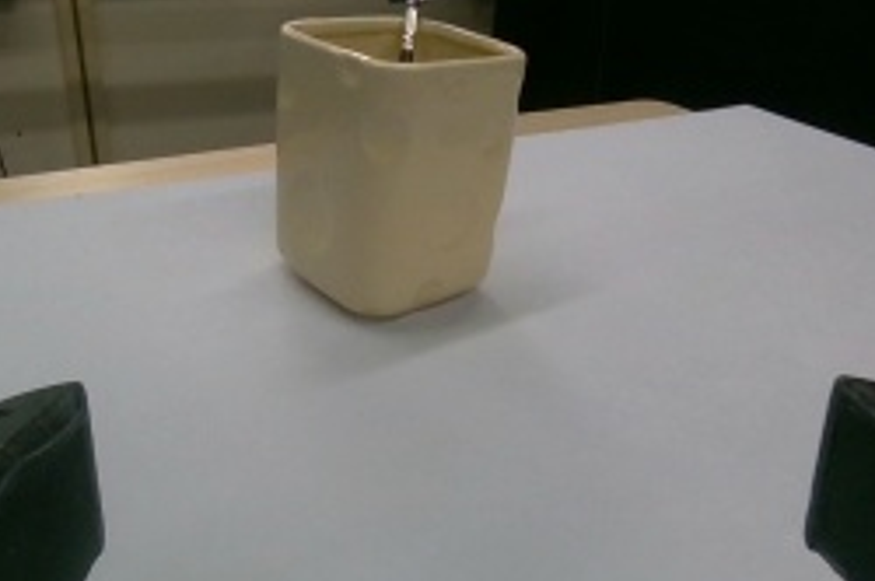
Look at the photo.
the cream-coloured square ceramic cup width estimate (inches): 3.8
